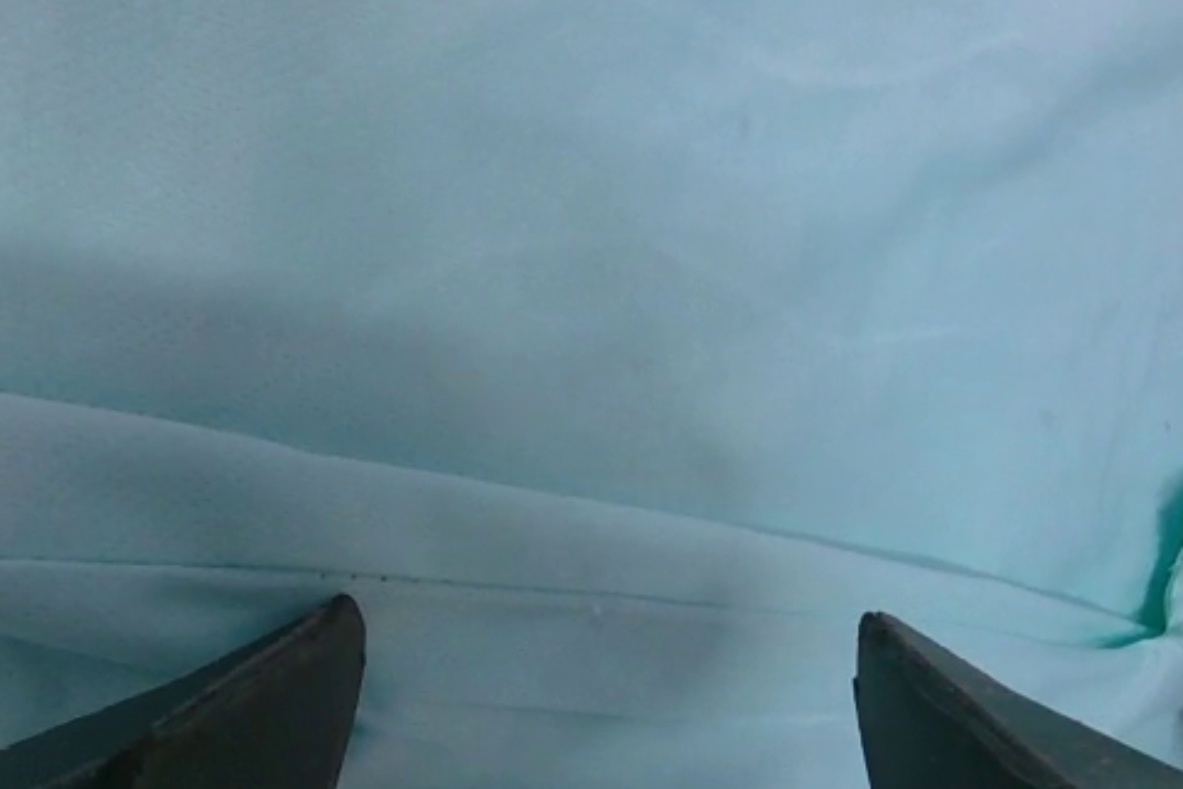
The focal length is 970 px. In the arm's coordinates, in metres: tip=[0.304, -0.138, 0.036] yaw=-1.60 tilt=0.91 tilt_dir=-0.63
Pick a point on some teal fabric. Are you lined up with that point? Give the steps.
Teal fabric: pixel (625, 301)
Going straight down, the gripper lands at: (528, 596)
Error right in the image ≈ 0.022 m
Error up in the image ≈ 0.052 m
Image right, in the arm's axes = (cos(yaw), sin(yaw)) = (cos(-1.60), sin(-1.60)) = (-0.029, -1.000)
Image up, in the arm's axes = (-sin(yaw), cos(yaw)) = (1.000, -0.029)
Move = error right × image right + error up × image up = 0.022 × (-0.029, -1.000) + 0.052 × (1.000, -0.029) = (0.051, -0.024) m
Target = tip + move = (0.304, -0.138) + (0.051, -0.024) = (0.355, -0.162) m
Distance to move = √(0.051² + (-0.024)²) = 0.056 m
Lined up (within 0.02 m)? 0.056 ≥ 0.02, so no
